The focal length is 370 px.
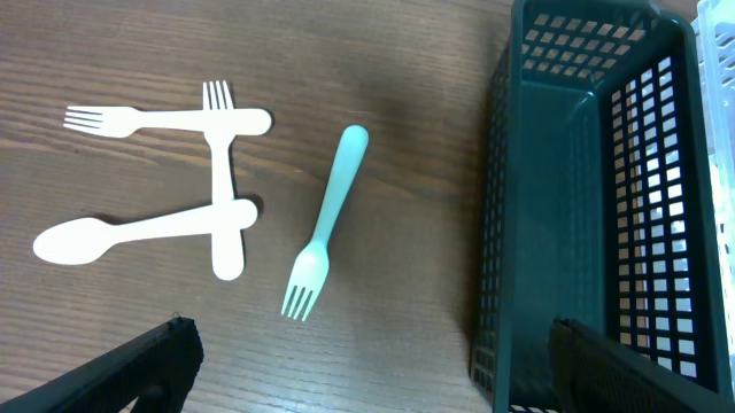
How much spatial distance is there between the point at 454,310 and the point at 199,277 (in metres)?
0.19

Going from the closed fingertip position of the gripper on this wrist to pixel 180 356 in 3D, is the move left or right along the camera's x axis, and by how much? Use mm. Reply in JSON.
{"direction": "left", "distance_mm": 44}

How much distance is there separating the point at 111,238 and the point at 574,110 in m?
0.39

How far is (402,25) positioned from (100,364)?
0.35 metres

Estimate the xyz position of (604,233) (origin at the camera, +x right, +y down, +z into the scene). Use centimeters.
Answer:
(19.0, 2.1, 30.0)

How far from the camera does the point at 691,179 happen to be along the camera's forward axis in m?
0.23

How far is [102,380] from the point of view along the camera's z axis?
6.4 cm

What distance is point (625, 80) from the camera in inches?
11.92

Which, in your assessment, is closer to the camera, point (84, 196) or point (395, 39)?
point (84, 196)

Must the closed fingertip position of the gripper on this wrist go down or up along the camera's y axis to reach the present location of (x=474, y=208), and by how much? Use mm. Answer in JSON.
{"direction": "up", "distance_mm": 33}

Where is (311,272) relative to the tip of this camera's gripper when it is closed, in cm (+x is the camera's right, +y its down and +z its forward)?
(-4.3, 1.5, 18.4)

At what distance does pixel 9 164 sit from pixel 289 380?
0.905 ft

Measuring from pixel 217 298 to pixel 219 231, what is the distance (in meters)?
0.05

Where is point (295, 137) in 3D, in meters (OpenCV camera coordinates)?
(-0.062, -0.058, 0.310)

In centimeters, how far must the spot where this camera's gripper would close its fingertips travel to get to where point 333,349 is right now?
19.1

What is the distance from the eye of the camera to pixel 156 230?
27.4cm

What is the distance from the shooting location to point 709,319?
8.21 inches

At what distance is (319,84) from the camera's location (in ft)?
1.06

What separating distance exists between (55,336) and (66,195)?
105 mm

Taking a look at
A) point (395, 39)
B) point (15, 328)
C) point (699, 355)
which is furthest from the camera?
point (395, 39)

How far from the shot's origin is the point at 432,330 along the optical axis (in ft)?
0.92

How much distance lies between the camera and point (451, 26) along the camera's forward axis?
0.35m

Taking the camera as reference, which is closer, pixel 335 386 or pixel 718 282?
pixel 718 282

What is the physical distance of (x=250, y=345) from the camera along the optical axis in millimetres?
269

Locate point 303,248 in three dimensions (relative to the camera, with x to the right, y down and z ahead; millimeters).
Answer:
(-51, 32, 289)

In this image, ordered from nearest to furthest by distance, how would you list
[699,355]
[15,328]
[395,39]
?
[699,355] → [15,328] → [395,39]
